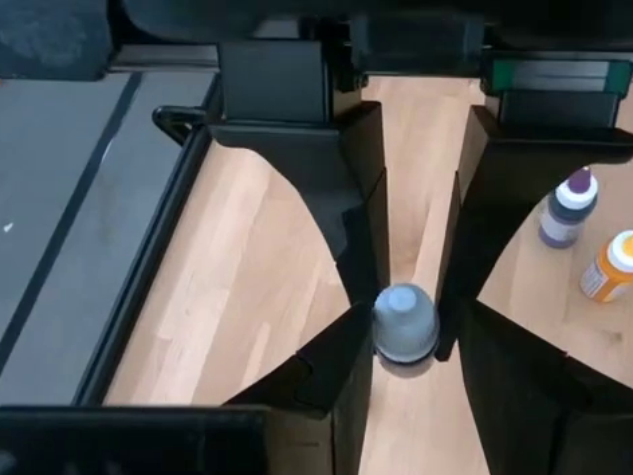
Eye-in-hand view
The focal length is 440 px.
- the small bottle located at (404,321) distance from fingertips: 0.8 centimetres
